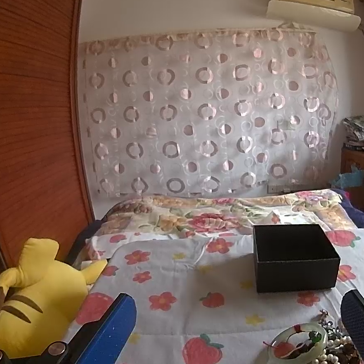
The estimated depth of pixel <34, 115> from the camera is 90 centimetres.
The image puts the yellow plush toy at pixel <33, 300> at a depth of 51 centimetres.
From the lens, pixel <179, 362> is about 24 centimetres away.
